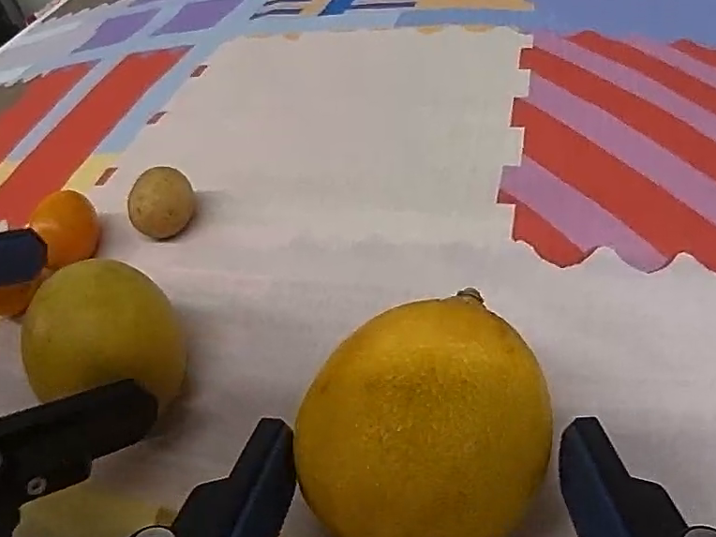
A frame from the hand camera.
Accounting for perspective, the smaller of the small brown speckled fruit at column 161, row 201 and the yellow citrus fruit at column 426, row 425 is the small brown speckled fruit.
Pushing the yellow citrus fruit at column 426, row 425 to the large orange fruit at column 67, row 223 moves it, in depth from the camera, farther
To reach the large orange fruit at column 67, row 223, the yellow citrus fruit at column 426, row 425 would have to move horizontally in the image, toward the left.
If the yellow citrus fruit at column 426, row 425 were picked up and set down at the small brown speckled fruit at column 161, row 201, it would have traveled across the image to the left.
